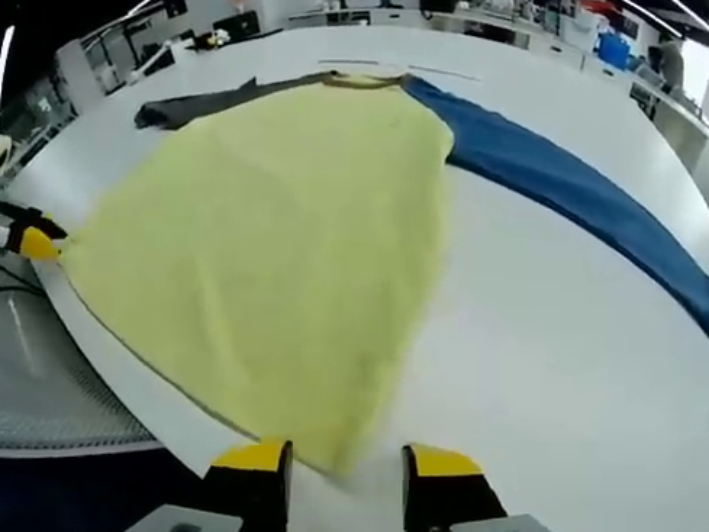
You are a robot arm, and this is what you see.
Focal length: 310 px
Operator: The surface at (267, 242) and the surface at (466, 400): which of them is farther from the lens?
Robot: surface at (267, 242)
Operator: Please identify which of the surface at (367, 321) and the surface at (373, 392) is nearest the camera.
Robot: surface at (373, 392)
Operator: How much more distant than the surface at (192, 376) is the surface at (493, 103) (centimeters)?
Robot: 18.2
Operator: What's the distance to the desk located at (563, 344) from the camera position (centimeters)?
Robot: 13.2
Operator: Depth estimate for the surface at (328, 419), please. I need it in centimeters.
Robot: 12.5
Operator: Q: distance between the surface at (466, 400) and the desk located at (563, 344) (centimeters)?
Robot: 6.4
